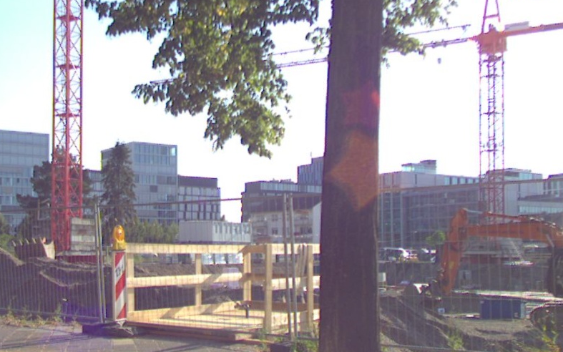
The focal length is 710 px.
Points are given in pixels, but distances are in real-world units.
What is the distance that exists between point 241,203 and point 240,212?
0.13 m

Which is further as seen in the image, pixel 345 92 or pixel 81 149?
pixel 81 149

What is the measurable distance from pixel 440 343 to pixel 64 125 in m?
47.1

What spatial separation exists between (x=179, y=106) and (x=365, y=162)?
3.26 meters

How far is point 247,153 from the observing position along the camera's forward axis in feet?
25.9

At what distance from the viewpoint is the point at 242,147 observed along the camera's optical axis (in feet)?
28.8

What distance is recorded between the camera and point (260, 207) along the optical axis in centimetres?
928

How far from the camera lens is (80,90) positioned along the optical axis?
2583 inches

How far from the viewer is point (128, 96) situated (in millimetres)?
7566

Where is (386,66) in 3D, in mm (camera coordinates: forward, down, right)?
(7803, -1086, 1041)

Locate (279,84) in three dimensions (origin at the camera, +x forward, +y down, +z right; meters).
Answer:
(7.83, -0.95, -0.05)

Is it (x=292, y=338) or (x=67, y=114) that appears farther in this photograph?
(x=67, y=114)

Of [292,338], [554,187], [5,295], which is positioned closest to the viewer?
[554,187]

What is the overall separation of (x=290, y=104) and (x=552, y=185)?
268 centimetres

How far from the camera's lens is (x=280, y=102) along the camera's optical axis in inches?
304

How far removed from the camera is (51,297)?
25.8m

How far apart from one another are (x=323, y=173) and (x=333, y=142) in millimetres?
234

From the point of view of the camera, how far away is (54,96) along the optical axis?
6517 cm

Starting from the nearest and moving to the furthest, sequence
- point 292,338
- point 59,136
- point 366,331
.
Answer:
point 366,331
point 292,338
point 59,136

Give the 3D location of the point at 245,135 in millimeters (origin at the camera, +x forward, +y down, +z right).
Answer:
(9026, -492, -473)

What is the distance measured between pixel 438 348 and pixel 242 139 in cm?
1990

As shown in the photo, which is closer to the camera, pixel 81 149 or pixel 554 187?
pixel 554 187

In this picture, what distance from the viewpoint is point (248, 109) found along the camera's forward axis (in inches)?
316
